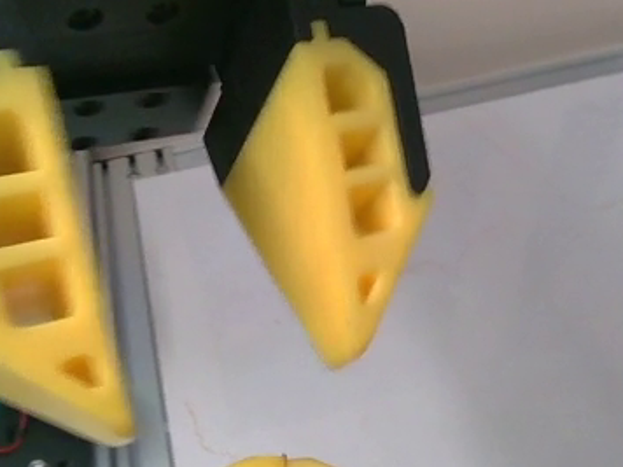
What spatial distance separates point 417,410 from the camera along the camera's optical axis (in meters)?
0.486

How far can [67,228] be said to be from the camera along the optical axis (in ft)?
0.348

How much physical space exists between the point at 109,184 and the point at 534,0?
521 millimetres

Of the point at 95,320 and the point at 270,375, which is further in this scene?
the point at 270,375

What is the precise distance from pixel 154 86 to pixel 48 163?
0.058m

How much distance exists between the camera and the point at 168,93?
0.162 m

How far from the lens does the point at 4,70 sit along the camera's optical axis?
10.6cm

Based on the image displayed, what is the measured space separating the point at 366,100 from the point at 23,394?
8.4 cm

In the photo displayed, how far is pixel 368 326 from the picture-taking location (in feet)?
0.442

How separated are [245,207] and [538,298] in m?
0.435

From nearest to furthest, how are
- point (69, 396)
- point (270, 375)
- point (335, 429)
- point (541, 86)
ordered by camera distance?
point (69, 396)
point (335, 429)
point (270, 375)
point (541, 86)

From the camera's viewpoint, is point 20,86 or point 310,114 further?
point 310,114

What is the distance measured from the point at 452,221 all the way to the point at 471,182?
0.056 metres

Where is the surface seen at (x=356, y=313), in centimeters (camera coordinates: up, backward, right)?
(-1.6, -13.4, 0.9)

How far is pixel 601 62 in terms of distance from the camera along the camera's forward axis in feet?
2.729

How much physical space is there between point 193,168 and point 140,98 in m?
0.535

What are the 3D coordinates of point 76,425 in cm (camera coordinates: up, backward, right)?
(-3.1, -10.9, -3.8)

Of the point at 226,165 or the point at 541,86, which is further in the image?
the point at 541,86

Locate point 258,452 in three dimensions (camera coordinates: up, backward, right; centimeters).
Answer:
(-15.1, -46.9, -3.7)

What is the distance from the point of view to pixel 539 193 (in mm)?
635

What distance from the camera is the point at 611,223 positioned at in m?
0.603

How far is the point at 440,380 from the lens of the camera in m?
0.502

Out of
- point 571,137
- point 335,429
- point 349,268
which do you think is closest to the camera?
point 349,268
